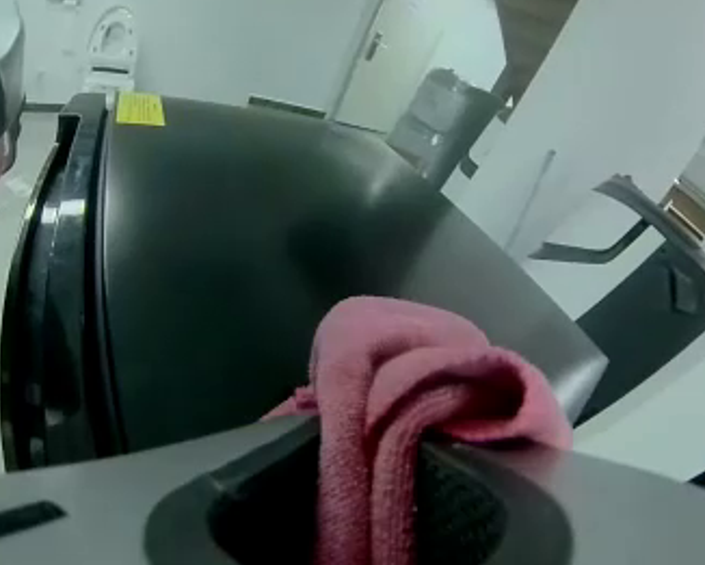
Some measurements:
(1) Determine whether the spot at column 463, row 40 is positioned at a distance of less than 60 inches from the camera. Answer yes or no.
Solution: No.
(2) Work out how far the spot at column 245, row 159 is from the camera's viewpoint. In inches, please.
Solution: 10.0
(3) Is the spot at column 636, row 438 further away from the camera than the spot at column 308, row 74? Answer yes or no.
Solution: No.
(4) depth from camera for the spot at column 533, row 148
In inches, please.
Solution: 41.3
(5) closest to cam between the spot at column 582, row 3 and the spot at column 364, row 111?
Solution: spot at column 582, row 3
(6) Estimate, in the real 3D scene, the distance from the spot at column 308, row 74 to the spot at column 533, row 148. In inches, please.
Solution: 115.7
